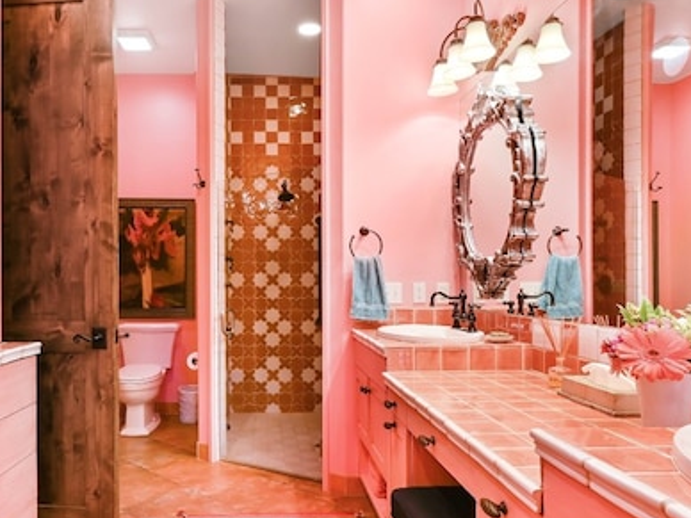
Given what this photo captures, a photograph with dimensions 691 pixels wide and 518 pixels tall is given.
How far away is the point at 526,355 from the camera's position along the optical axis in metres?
2.13

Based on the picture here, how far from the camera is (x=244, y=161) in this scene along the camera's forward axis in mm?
4413

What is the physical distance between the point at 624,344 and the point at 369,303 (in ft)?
5.47

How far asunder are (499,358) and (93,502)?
5.81ft

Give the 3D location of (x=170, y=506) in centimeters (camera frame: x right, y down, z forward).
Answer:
(-93, 130, 250)

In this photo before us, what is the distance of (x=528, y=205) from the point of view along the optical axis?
2130 mm

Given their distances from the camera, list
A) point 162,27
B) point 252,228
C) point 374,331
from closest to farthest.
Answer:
point 374,331 → point 162,27 → point 252,228

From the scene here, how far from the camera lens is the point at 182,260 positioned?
4285 millimetres

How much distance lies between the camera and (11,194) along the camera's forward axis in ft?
6.42

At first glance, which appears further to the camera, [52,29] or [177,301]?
[177,301]

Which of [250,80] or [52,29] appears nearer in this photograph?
[52,29]

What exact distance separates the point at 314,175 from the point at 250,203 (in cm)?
62

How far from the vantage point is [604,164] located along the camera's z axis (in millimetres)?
1728

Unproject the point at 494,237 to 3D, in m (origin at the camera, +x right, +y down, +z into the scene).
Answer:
(0.67, -0.09, 2.49)

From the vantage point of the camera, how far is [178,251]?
4290 mm

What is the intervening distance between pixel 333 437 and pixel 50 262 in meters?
1.71

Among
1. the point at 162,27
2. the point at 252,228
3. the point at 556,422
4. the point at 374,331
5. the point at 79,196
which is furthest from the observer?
the point at 252,228

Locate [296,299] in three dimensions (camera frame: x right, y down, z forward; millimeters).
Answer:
(-449, 367, 4440)

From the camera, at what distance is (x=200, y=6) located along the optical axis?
10.8 ft

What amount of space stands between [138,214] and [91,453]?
269cm

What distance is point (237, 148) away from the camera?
4409 mm

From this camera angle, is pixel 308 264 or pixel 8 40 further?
pixel 308 264

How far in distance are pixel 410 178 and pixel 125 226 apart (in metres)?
2.59
